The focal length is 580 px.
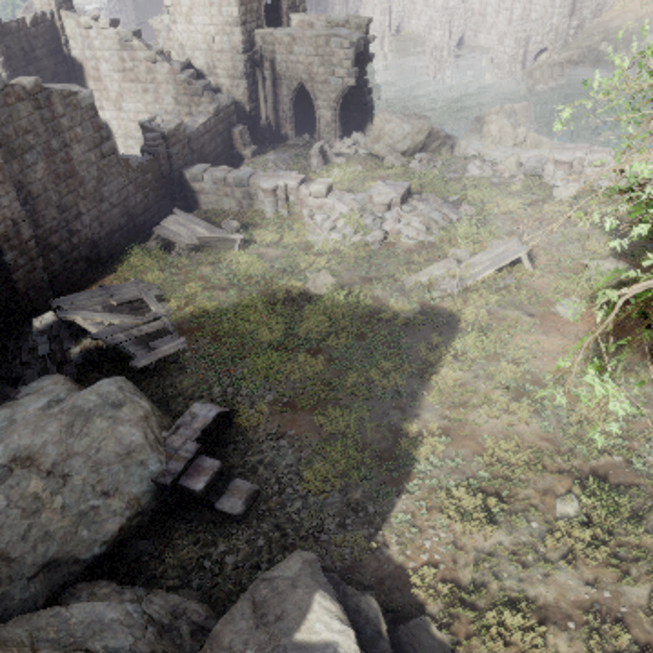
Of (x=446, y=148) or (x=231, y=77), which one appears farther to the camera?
(x=231, y=77)

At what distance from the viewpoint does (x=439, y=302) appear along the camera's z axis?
695 inches

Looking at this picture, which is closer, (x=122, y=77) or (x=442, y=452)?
(x=442, y=452)

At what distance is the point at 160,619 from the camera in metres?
8.77

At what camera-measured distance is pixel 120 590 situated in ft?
31.4

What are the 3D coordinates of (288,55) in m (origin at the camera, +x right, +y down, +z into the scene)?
(-2.19, -13.84, 31.63)

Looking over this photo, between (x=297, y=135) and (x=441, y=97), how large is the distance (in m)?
19.1

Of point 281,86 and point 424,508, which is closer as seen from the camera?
point 424,508

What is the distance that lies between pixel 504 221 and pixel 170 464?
15.1 m

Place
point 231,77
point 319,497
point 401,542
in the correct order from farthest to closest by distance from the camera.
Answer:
point 231,77 → point 319,497 → point 401,542

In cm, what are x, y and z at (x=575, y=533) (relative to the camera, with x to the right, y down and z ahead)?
(433, 371, 1058)

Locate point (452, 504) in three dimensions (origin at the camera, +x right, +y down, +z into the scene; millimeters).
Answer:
(2397, 3519, 11450)

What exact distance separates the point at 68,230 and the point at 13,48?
43.0 ft

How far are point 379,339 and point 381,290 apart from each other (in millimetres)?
2741

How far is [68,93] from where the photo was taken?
64.5 ft

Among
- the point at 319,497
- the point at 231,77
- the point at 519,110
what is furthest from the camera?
the point at 519,110

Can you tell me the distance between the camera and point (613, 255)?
744 inches

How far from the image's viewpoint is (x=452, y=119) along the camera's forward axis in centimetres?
4383

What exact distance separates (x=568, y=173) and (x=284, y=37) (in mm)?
16039

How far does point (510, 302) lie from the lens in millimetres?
17299

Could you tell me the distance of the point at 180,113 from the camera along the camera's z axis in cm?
2966

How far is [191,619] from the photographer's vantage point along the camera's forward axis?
886cm

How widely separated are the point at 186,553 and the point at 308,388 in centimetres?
545
